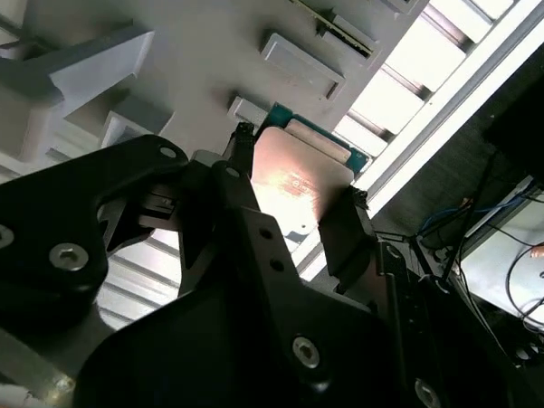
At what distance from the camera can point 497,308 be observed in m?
1.496

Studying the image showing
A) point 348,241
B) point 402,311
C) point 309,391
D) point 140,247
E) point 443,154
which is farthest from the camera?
point 443,154

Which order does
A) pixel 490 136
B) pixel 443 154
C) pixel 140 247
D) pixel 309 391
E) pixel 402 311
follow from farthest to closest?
pixel 443 154, pixel 490 136, pixel 140 247, pixel 402 311, pixel 309 391

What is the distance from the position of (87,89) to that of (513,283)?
1570mm

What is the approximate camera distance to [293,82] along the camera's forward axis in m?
0.249

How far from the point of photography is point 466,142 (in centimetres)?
119.1

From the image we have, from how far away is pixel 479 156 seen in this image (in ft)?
3.991

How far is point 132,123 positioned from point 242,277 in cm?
18.6

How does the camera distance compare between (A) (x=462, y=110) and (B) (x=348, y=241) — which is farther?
(A) (x=462, y=110)

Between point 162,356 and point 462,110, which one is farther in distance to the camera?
point 462,110

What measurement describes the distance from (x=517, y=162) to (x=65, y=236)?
3.951ft

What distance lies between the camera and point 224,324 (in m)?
0.069

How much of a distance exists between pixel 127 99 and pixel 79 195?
0.192m

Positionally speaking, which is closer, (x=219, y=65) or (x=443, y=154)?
(x=219, y=65)

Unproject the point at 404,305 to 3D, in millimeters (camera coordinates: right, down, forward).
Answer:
(33, 25, 90)

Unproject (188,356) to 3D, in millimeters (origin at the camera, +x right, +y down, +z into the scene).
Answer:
(-14, 26, 60)

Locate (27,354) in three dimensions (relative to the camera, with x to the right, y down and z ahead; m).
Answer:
(-0.039, 0.024, 0.056)

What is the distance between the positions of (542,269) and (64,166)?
1.608m

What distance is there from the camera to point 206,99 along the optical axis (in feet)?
0.844

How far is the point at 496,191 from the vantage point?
1203 millimetres

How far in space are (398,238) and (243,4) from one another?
1.294m

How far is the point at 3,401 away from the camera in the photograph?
760 millimetres

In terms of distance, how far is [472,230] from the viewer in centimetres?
108.4
